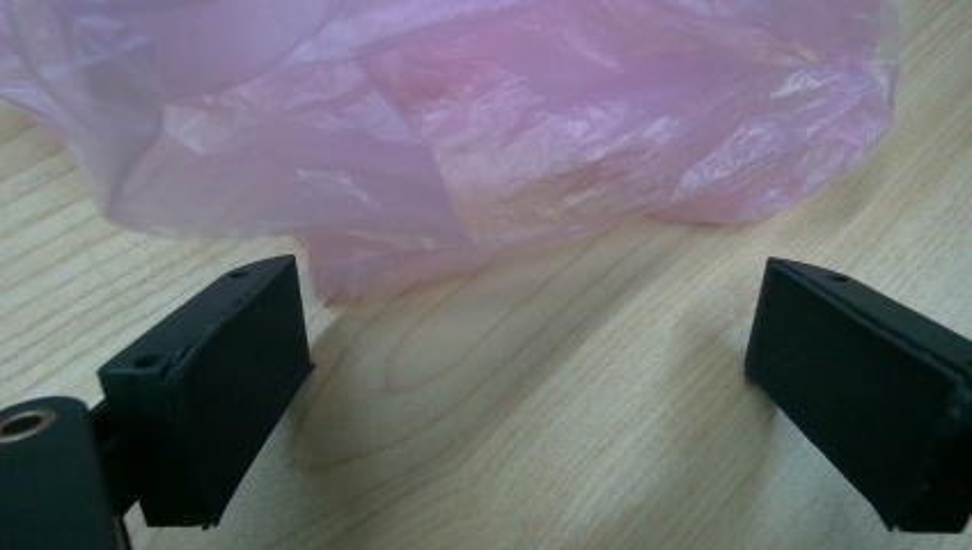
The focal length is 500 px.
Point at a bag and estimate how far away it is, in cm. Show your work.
Position in the image: (459, 127)
Edges: (69, 151), (865, 151)
Size in the image = 865 − 69 = 796 px
Physical size ≈ 16.9 cm
Distance = focal length × physical size / size in the image = 500 × 16.9 / 796 = 10.6 cm
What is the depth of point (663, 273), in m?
0.109
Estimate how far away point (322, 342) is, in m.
0.103
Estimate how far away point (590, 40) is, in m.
0.120
